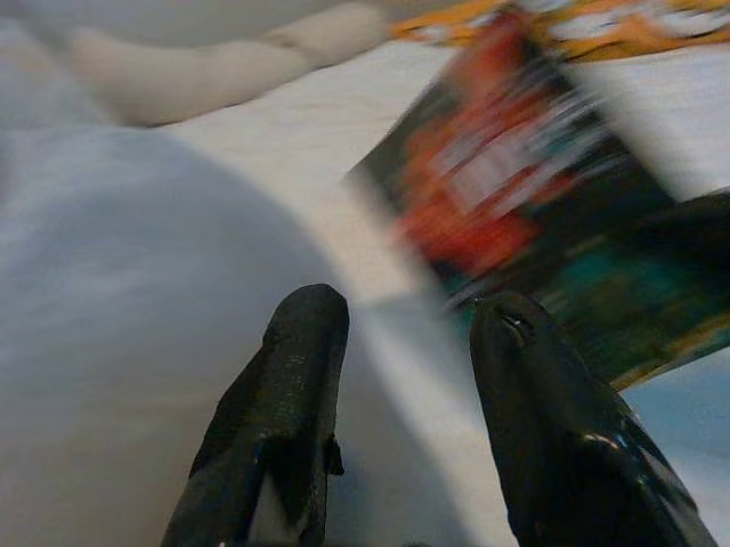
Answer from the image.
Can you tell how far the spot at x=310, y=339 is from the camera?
0.076 m

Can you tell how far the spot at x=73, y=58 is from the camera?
0.875 m

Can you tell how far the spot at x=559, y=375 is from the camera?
0.067 m

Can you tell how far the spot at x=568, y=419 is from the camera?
0.061 m

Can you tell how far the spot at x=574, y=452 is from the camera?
0.060 m

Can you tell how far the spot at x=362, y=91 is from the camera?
0.883 m

